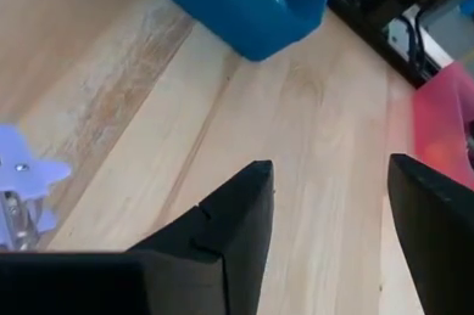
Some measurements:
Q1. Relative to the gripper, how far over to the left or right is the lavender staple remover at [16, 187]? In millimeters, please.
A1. Left 119 millimeters

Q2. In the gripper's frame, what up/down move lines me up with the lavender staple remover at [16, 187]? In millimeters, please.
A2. Down 30 millimeters

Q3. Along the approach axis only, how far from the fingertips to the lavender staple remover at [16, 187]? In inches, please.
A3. 1.4 inches

